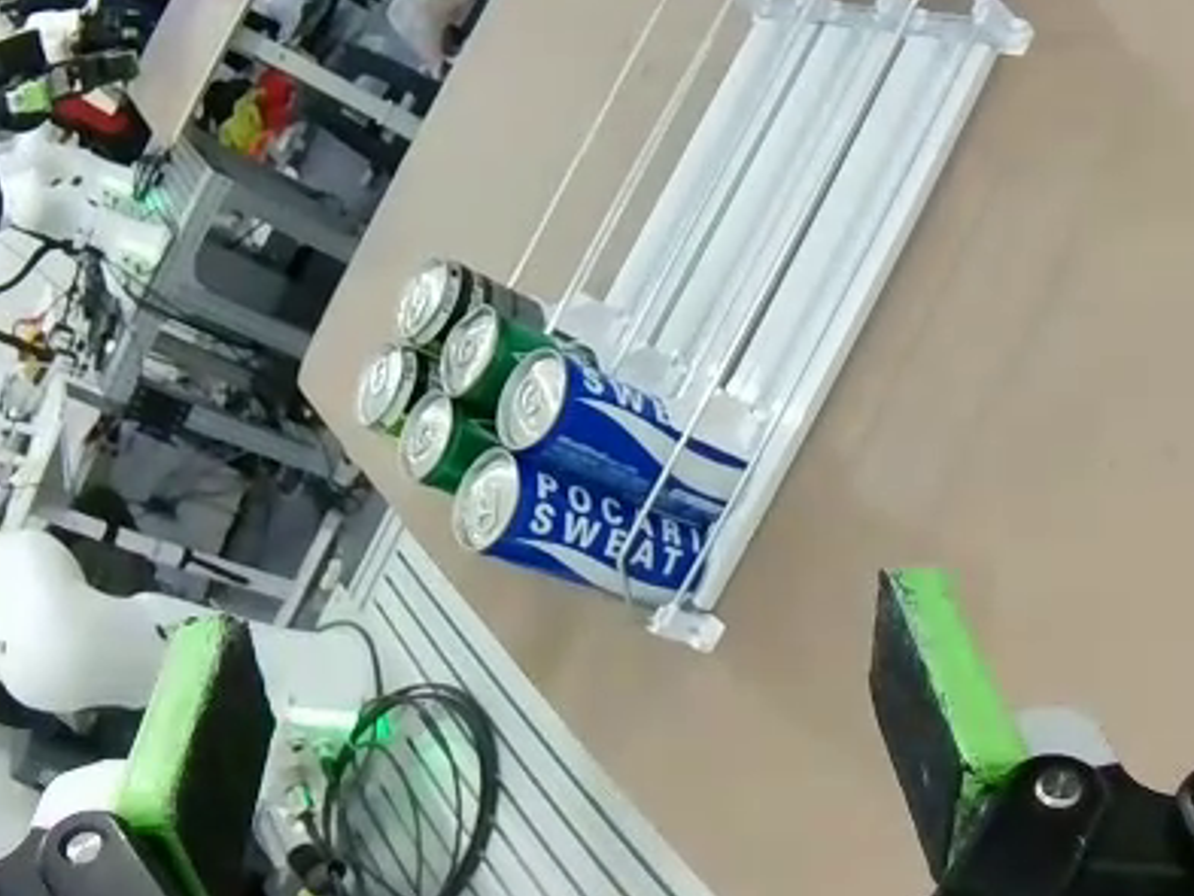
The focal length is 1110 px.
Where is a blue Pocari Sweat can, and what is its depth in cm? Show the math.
Pixel: (530, 514)
Edges: (561, 575), (595, 486)
Span in pixels = sqrt((595 - 561)**2 + (575 - 486)**2) = 95 px
Actual span ~ 4.6 cm
Distance = focal length * actual span / span in pixels = 1110 * 4.6 / 95 = 53.7 cm
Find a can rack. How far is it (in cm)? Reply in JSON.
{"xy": [730, 314], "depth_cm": 64.8}
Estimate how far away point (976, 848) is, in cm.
9.7
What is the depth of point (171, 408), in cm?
276.1
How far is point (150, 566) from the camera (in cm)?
273.3
